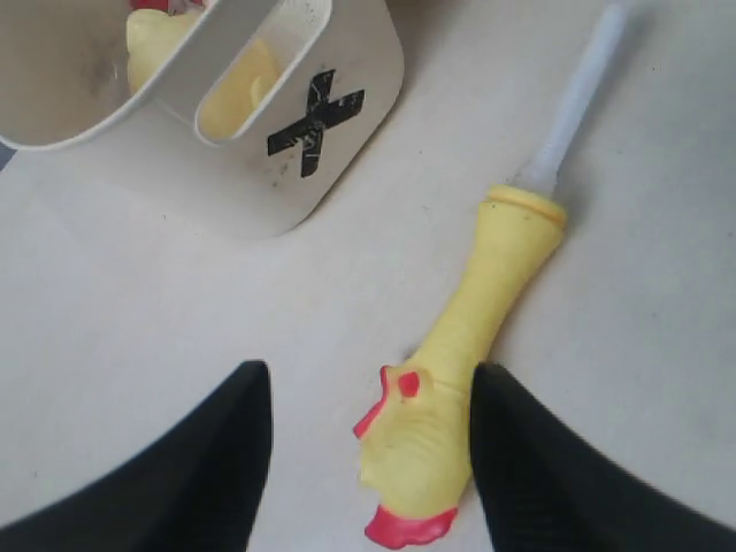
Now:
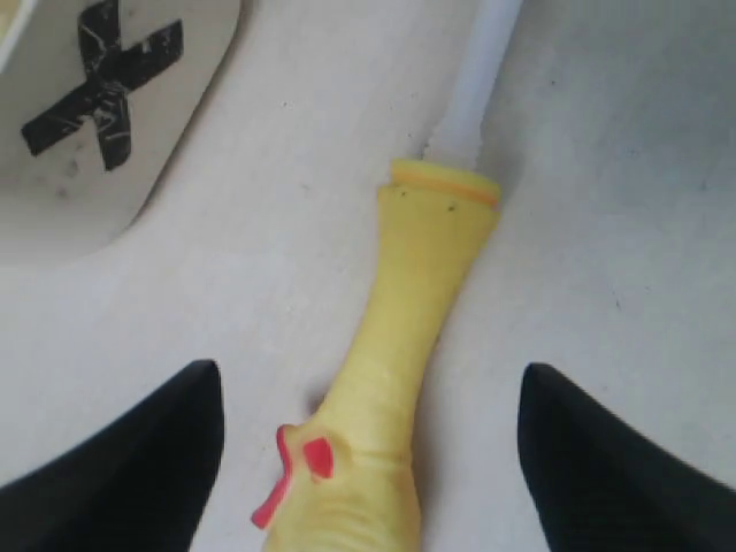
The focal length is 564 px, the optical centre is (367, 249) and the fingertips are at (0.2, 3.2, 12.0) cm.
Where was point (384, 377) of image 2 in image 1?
[463, 330]
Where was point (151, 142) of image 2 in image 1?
[329, 165]
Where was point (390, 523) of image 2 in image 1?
[453, 431]
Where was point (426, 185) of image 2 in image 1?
[511, 202]
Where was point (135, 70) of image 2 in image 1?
[332, 116]
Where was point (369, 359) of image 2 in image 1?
[455, 317]
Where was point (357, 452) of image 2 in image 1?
[437, 382]
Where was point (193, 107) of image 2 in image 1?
[359, 148]
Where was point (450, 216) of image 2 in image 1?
[525, 224]
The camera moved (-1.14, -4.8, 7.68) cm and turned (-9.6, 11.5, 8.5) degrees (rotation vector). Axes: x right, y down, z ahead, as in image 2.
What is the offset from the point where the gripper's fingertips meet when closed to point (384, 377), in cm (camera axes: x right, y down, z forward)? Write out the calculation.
Match in image 1: (463, 330)
Lens distortion: small
Without the rotation = (463, 330) rotated by (9.6, -11.5, -8.5) degrees = (352, 228)
Disparity in y = 228 - 377 = -149 px
Pixels from centre = 228 - 249 = -21 px
Depth = (focal length * move down - pixels from centre * move ahead) / disparity = (564 * (-4.8) - (-21) * 7.68) / (-149) = (-2707.2 - (-161.28)) / (-149) = -2545.92 / (-149) = 17.1 cm
Right of the camera = (x - centre x) * depth / focal length = (384 - 367) * 17.1 / 564 = 0.5 cm
Down from the camera = (y - centre y) * depth / focal length = (377 - 249) * 17.1 / 564 = 3.9 cm
Offset = (right, down, depth) - fingertips = (0.5, 3.9, 17.1) - (0.2, 3.2, 12.0) = (0.3, 0.7, 5.1) cm
Between the fingers? no
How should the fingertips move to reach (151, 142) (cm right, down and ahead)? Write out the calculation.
Match in image 1: (329, 165)
Lens distortion: small
Without the rotation = (329, 165) rotated by (9.6, -11.5, -8.5) degrees = (188, 76)
Disparity in y = 76 - 142 = -66 px
Pixels from centre = 76 - 249 = -173 px
Depth = (focal length * move down - pixels from centre * move ahead) / disparity = (564 * (-4.8) - (-173) * 7.68) / (-66) = (-2707.2 - (-1328.64)) / (-66) = -1378.56 / (-66) = 20.9 cm
Right of the camera = (x - centre x) * depth / focal length = (151 - 367) * 20.9 / 564 = -8.0 cm
Down from the camera = (y - centre y) * depth / focal length = (142 - 249) * 20.9 / 564 = -4.0 cm
Offset = (right, down, depth) - fingertips = (-8.0, -4.0, 20.9) - (0.2, 3.2, 12.0) = (-8.2, -7.2, 8.9) cm
Between the fingers? no
